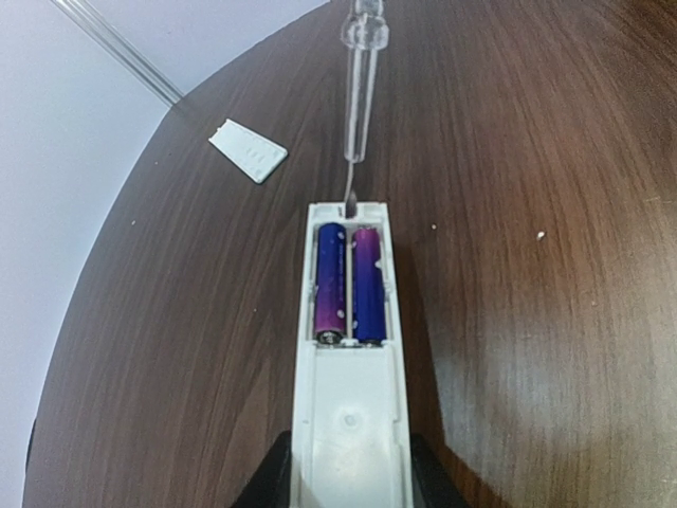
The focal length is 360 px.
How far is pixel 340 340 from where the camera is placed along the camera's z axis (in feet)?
0.321

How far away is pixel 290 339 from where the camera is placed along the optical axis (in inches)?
5.91

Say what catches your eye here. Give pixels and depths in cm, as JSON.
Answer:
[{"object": "remote control", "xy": [348, 406], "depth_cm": 8.4}, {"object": "batteries", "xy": [365, 279], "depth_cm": 10.9}]

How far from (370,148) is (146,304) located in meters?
0.199

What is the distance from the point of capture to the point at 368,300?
0.104 m

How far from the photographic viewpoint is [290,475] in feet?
0.243

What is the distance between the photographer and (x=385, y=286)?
4.26 inches

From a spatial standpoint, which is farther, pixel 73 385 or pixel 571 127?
pixel 73 385

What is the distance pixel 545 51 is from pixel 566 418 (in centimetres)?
18.1

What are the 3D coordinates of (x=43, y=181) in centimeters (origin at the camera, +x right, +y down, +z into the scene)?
(-46.5, -12.8, 40.0)

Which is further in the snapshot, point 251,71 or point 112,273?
point 251,71

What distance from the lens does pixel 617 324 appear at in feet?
0.278

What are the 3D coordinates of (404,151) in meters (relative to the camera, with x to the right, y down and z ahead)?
(0.028, -0.056, 0.169)

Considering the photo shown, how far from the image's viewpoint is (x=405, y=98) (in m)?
0.191

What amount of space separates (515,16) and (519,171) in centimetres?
14.5

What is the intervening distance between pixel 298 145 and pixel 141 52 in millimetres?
594

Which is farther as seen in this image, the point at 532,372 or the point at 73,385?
the point at 73,385

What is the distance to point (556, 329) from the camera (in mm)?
95
